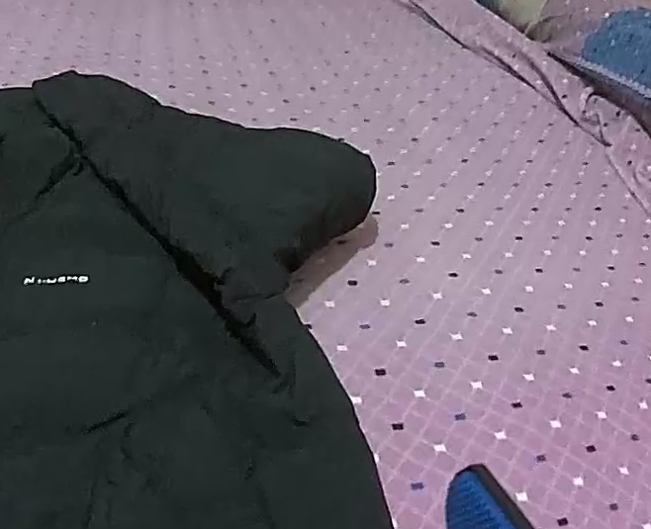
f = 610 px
**Question:** Let me know the depth of point x=244, y=37.
**Answer:** 100.2 centimetres

**Question:** In terms of distance to the camera, which is greater: point x=249, y=77 or point x=80, y=471?
**Answer:** point x=249, y=77

**Question:** In terms of distance from the camera, by what margin does point x=329, y=128 exceed point x=237, y=522?
**Answer:** 46.4 centimetres

**Question:** Can you tell how far point x=386, y=69 is from the camera?
**Answer:** 94.9 centimetres

